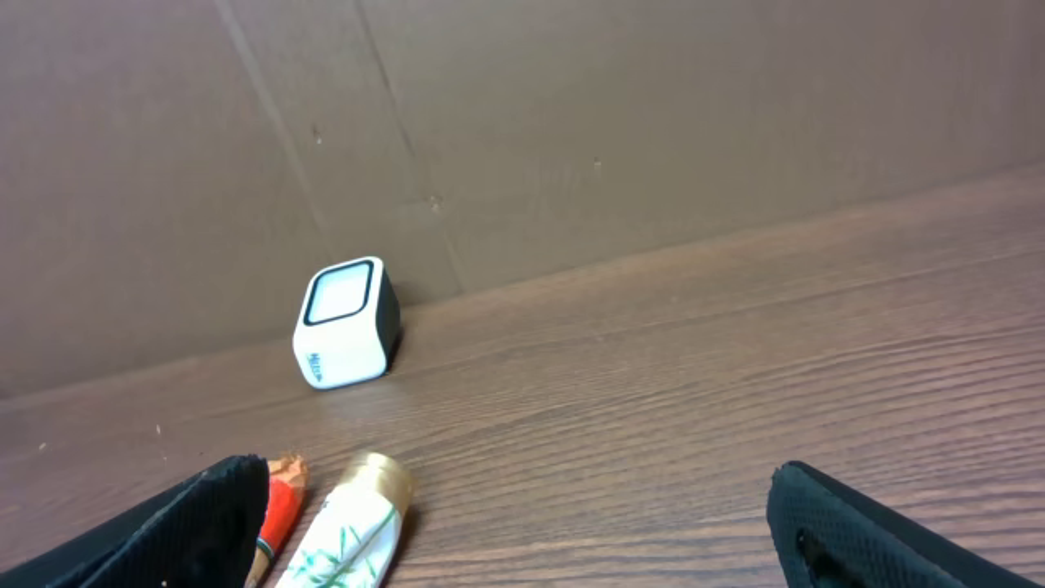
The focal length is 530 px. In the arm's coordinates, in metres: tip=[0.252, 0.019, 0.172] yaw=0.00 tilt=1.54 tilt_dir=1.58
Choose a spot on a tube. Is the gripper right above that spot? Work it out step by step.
Tube: pixel (343, 556)
Going straight down, the gripper lands: below the image
Gap right in the image ≈ -0.139 m
Gap up in the image ≈ 0.120 m
Image right, in the arm's axes = (cos(yaw), sin(yaw)) = (cos(0.00), sin(0.00)) = (1.000, 0.000)
Image up, in the arm's axes = (-sin(yaw), cos(yaw)) = (0.000, 1.000)
Move = gap right · image right + gap up · image up = -0.139 · (1.000, 0.000) + 0.120 · (0.000, 1.000) = (-0.139, 0.120) m
Goal = tip + move = (0.252, 0.019) + (-0.139, 0.120) = (0.113, 0.139) m
Distance to move = √((-0.139)² + 0.120²) = 0.184 m
Lined up (within 0.02 m)? 0.184 ≥ 0.02, so no
